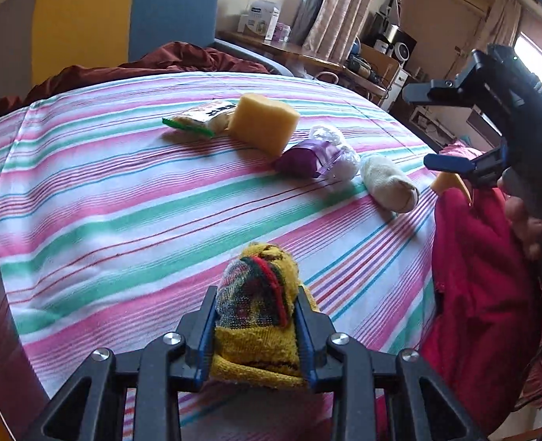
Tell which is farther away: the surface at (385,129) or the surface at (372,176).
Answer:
surface at (385,129)
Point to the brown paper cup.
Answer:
no brown paper cup in this image
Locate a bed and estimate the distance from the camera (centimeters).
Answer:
(143,198), 16.3 centimeters
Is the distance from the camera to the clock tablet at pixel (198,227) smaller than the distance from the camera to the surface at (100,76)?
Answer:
not found
